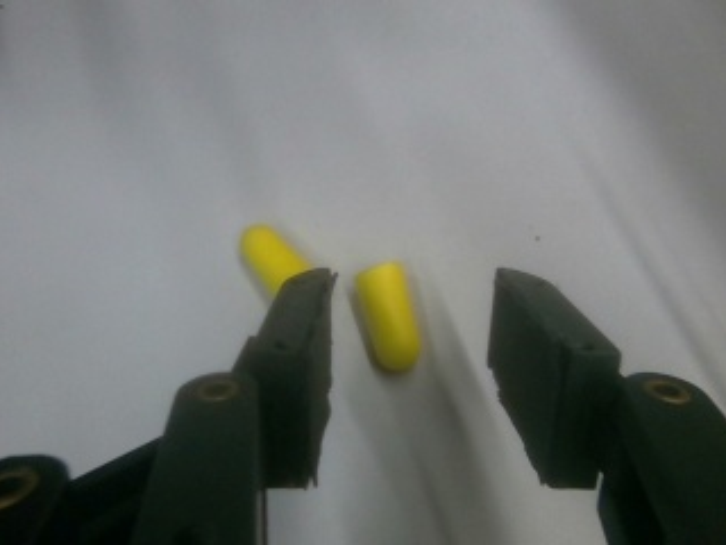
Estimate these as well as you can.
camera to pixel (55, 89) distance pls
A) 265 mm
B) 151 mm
B
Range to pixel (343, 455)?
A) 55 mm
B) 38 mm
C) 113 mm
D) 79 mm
C
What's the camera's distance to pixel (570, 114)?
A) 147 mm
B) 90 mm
A
